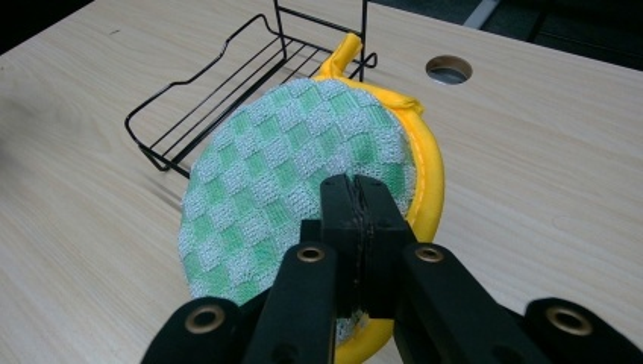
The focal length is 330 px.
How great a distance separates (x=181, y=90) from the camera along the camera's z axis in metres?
0.39

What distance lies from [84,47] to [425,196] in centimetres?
53.9

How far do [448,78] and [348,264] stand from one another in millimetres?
356

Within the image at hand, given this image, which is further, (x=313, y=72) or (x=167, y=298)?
(x=313, y=72)

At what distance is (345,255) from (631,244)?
0.28m

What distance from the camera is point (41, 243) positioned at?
29.2 cm

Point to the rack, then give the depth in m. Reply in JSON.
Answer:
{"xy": [211, 84], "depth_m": 0.388}

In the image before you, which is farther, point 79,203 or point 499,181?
point 79,203

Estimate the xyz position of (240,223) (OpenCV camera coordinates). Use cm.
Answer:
(-3.3, 1.7, 13.7)

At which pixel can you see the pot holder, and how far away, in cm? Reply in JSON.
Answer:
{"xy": [281, 166], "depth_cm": 13.6}

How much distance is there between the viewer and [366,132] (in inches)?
4.75

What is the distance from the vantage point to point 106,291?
261 mm

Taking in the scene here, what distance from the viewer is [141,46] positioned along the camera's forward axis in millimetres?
449

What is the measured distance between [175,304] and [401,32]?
38.3 centimetres

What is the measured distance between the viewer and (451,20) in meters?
1.45

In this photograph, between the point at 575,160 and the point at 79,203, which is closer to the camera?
the point at 575,160

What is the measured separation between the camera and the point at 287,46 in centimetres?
41.4

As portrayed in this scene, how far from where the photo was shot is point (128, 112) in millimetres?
376

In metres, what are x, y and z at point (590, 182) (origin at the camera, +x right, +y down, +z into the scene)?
(0.224, 0.001, 0.271)
